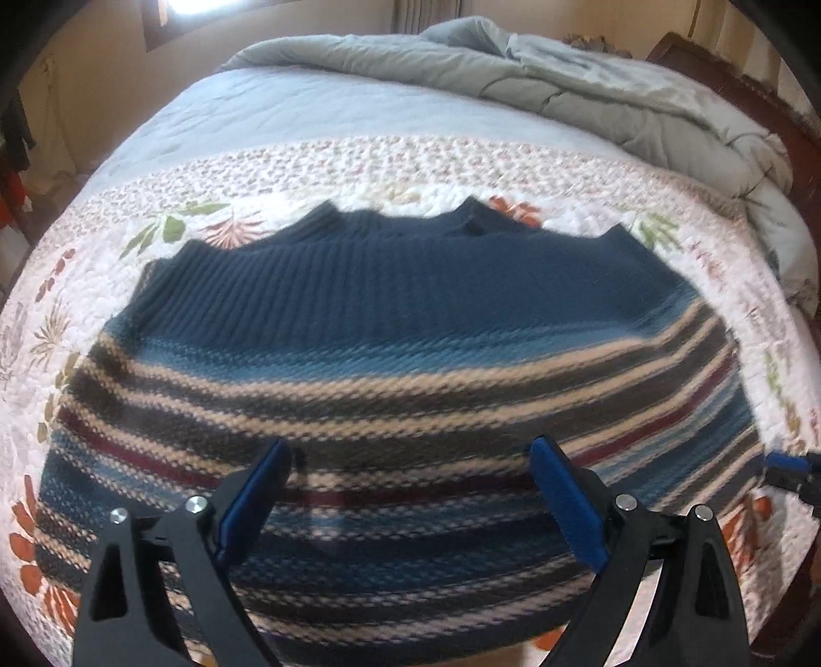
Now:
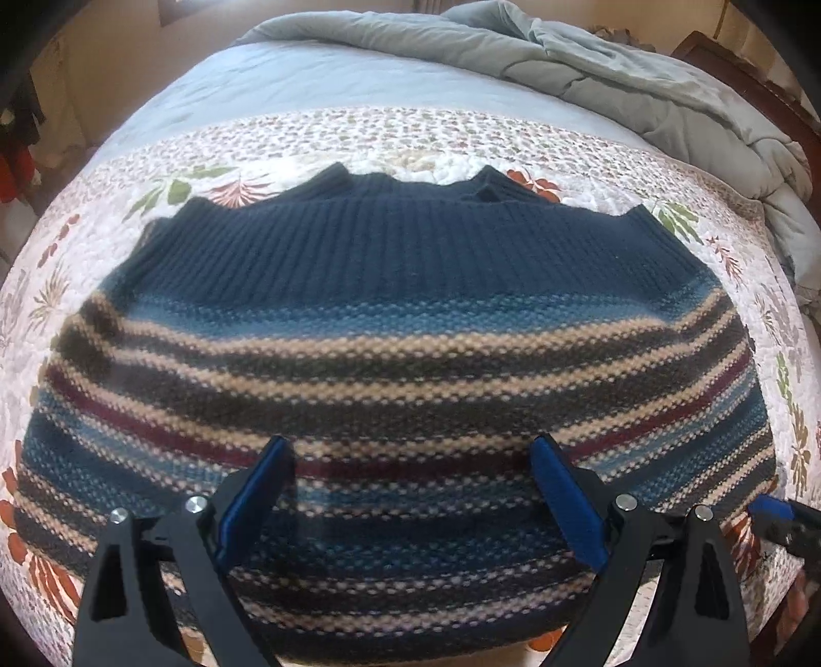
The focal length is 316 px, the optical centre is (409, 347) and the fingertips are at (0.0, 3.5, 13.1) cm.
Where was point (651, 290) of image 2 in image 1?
[631, 309]
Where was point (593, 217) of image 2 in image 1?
[574, 242]
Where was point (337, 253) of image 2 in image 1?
[335, 296]
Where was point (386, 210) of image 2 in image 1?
[378, 251]
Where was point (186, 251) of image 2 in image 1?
[189, 295]
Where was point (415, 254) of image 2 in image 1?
[407, 295]
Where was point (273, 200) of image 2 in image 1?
[268, 240]
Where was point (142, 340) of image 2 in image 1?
[155, 384]
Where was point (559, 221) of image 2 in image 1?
[541, 252]
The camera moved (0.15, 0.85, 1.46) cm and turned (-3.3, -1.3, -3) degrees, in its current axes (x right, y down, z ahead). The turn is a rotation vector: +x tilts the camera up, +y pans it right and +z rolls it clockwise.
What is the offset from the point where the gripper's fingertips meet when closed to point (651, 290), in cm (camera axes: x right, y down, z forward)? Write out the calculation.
Match in image 1: (631, 309)
Lens distortion: too large to triangulate
Estimated depth ≈ 15.5 cm
Right of the camera ≈ 15.4 cm
Down from the camera ≈ -3.7 cm
From the fingertips = (right, down, depth) - fingertips = (15.4, -3.7, 15.5) - (0.0, 3.5, 13.1) = (15.4, -7.2, 2.4) cm
Between the fingers? no
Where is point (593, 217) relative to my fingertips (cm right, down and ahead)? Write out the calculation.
Match in image 1: (574, 242)
Lens distortion: too large to triangulate
Estimated depth ≈ 18.6 cm
Right of the camera ≈ 13.3 cm
Down from the camera ≈ -9.4 cm
From the fingertips = (right, down, depth) - fingertips = (13.3, -9.4, 18.6) - (0.0, 3.5, 13.1) = (13.3, -12.9, 5.5) cm
Between the fingers? no
